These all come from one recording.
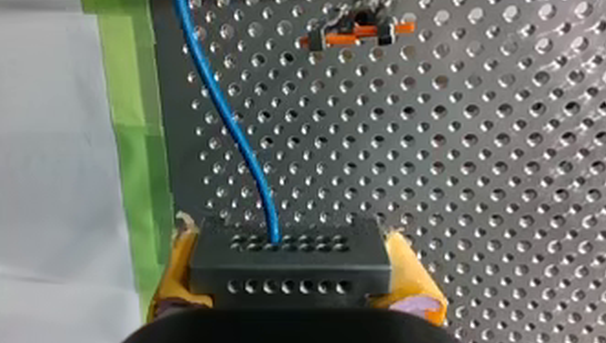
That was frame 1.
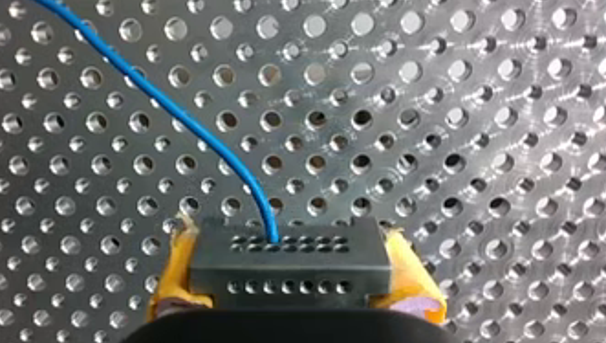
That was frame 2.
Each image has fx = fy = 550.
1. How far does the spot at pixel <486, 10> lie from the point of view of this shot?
9.0in
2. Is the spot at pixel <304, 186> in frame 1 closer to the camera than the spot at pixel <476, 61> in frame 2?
no
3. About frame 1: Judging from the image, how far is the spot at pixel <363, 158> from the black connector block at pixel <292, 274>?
11.6in
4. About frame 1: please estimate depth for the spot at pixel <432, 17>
13.7in
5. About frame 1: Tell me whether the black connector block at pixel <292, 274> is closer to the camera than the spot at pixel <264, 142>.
yes
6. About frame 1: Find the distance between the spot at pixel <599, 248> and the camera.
15.4in
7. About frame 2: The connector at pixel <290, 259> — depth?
4.4in
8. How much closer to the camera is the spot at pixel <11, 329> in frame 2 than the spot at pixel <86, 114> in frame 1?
5.6in
